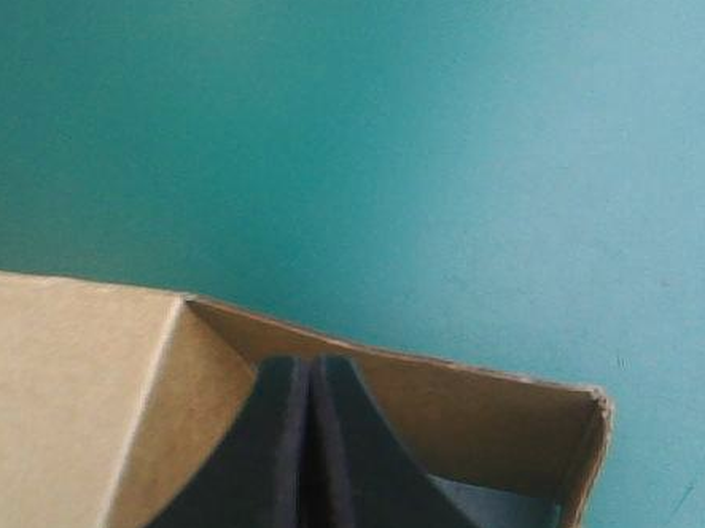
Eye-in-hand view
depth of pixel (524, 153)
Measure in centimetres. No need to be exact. ~37 centimetres
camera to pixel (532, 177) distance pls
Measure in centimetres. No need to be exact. ~36 centimetres
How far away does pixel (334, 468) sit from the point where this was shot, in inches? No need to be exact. ~4 inches
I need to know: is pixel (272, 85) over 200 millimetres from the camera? yep
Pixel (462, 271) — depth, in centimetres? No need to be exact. ~36 centimetres
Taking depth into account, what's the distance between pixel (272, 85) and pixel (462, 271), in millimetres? ~136 millimetres
